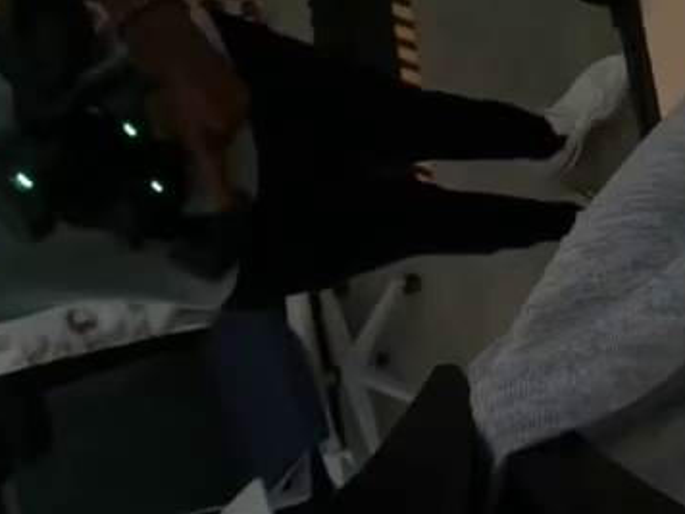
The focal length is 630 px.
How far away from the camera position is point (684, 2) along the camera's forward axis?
0.45 metres

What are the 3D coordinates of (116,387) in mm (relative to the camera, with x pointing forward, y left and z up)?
(1791, 628, -370)

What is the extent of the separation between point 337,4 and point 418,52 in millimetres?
441

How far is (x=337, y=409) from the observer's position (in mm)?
2212

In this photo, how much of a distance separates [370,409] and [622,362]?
2.02 metres

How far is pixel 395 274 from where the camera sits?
1.99 m

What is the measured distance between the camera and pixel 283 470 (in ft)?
5.24

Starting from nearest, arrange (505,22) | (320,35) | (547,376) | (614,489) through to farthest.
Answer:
(614,489) < (547,376) < (505,22) < (320,35)

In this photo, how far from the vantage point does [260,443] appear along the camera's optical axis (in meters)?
1.65

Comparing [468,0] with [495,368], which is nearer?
[495,368]

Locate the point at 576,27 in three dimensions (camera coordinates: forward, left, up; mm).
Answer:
(1402, -542, 528)

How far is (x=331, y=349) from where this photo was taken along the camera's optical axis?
7.296 feet

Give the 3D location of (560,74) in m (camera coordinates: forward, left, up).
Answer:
(1.447, -0.522, 0.435)

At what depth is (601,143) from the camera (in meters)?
1.33

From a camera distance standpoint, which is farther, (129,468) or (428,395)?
(129,468)

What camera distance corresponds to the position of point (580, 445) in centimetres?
7.0

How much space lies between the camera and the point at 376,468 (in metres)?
0.07

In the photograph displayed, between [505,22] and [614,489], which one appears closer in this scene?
[614,489]

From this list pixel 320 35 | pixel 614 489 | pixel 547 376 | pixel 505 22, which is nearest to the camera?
pixel 614 489

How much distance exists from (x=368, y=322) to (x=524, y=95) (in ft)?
2.80

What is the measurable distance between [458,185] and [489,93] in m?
0.26

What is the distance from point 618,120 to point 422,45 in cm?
71.2

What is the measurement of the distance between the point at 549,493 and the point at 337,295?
216.5 cm
